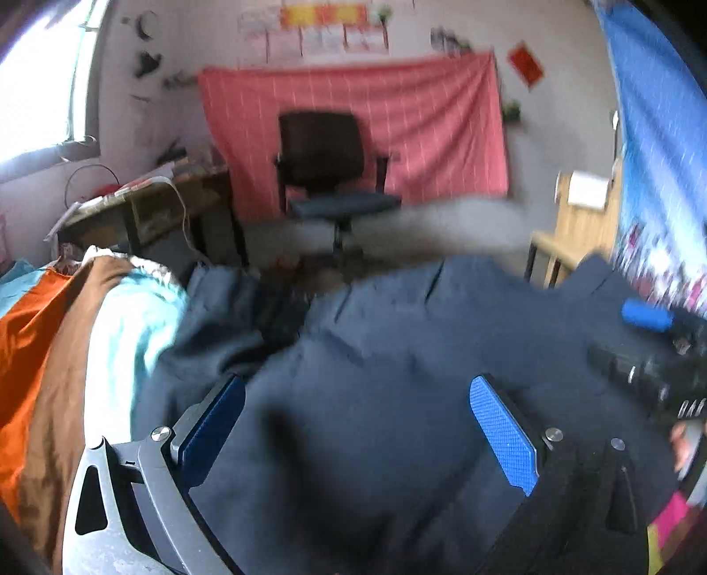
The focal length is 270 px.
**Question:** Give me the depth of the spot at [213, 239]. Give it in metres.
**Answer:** 1.65

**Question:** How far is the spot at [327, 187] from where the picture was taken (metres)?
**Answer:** 1.46

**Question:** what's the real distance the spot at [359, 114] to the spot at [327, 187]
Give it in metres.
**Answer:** 0.50

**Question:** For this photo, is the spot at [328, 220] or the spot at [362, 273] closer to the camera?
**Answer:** spot at [328, 220]

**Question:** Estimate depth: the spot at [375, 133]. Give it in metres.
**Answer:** 1.42

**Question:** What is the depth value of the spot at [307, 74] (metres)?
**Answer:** 1.17

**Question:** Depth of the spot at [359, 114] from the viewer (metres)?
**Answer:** 1.35

